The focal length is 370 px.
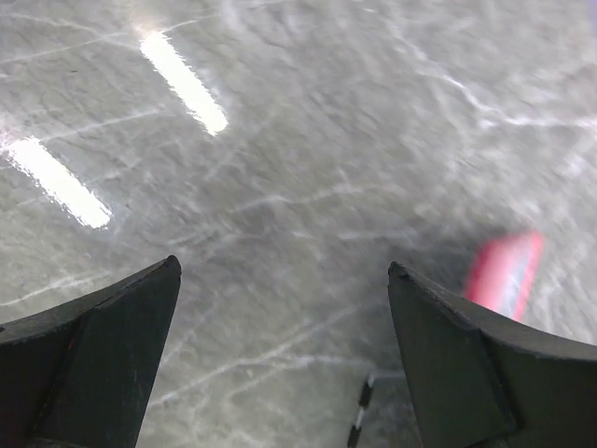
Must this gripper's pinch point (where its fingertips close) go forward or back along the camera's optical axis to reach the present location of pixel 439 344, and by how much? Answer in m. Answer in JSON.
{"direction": "back", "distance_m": 0.053}

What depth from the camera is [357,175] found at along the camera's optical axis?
329mm

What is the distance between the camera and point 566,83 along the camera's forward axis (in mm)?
374

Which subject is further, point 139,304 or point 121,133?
point 121,133

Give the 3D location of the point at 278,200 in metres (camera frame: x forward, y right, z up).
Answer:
(0.312, -0.016, 0.022)

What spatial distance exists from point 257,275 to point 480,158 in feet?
0.822

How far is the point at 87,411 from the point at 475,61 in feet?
1.261

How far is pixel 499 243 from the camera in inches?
15.80

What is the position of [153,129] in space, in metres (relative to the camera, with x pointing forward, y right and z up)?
(0.269, -0.106, 0.072)

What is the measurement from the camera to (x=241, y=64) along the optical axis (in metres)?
0.276

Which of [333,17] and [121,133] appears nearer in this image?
[121,133]

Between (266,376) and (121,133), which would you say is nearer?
(121,133)

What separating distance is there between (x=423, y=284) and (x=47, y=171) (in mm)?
264

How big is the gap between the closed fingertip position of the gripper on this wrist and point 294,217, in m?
0.174

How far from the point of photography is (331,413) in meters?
0.393

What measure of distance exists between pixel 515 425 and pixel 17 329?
0.333 feet

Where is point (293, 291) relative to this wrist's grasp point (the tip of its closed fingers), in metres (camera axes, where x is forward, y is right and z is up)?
(0.191, 0.002, -0.043)

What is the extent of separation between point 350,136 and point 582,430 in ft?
0.940

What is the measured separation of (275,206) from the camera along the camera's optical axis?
313 millimetres

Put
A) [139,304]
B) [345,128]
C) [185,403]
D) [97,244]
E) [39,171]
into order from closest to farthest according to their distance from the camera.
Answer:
[139,304] < [39,171] < [97,244] < [345,128] < [185,403]

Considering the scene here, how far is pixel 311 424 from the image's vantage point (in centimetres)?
38.8

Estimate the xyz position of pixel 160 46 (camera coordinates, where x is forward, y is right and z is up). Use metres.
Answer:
(0.257, -0.097, 0.128)

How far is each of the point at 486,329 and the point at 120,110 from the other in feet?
0.878

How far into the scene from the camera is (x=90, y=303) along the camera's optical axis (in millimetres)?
96

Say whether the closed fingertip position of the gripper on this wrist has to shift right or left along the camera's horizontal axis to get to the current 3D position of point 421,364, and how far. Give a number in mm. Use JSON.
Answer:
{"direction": "right", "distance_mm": 44}

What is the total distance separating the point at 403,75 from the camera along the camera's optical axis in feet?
1.043

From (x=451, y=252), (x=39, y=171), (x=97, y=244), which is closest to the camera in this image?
(x=39, y=171)
